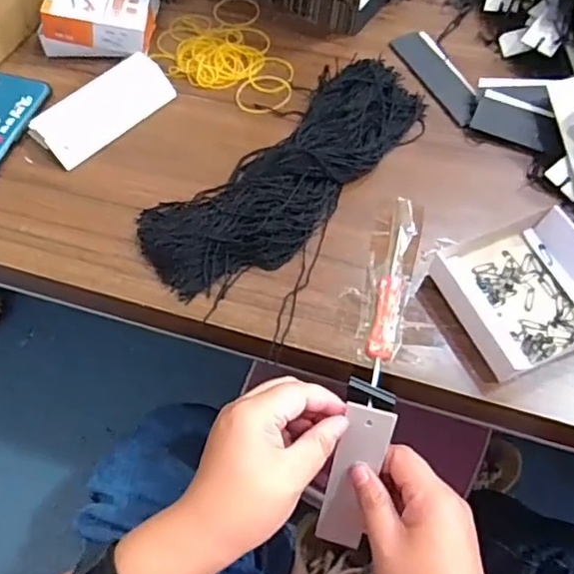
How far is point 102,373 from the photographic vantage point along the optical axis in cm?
111.1

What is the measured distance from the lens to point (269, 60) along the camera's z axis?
0.550 m

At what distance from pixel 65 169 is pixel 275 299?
8.70 inches

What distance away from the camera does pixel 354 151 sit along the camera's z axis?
0.472 meters

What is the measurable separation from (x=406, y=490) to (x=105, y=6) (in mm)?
495

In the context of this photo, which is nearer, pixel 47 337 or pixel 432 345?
pixel 432 345

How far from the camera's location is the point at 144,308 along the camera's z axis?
1.395ft

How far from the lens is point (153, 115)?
51.3 centimetres

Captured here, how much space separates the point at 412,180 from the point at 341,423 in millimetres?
218

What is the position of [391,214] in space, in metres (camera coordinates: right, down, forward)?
(0.084, -0.059, 0.462)

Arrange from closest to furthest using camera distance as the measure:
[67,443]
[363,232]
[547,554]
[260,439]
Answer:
[260,439] → [363,232] → [547,554] → [67,443]

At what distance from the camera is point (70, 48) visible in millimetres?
537

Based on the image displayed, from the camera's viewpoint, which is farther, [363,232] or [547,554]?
[547,554]

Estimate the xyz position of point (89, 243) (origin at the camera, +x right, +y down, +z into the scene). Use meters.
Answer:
(-0.159, -0.035, 0.448)

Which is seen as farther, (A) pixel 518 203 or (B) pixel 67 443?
(B) pixel 67 443

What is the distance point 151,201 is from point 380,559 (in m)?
0.309

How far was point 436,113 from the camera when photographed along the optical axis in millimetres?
515

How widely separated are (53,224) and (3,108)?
137 mm

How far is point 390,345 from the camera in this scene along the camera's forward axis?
0.404 metres

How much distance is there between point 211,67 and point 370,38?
167 mm

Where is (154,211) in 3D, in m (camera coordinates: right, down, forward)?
(-0.109, -0.062, 0.457)

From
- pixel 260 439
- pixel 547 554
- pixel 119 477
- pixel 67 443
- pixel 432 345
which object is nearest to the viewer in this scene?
pixel 260 439

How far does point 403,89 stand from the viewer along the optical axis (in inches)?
20.44
